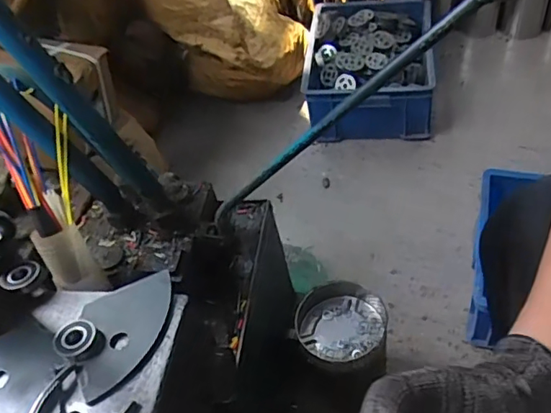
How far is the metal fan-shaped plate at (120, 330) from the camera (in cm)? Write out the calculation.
Edges: (167, 272), (88, 404)
True span ≈ 13.2 cm
Span in pixels = √((167 − 88)² + (404 − 272)²) = 154 px
Focal length ≈ 520 px
Depth = focal length × true span / span in pixels = 520 × 13.2 / 154 = 44.6 cm
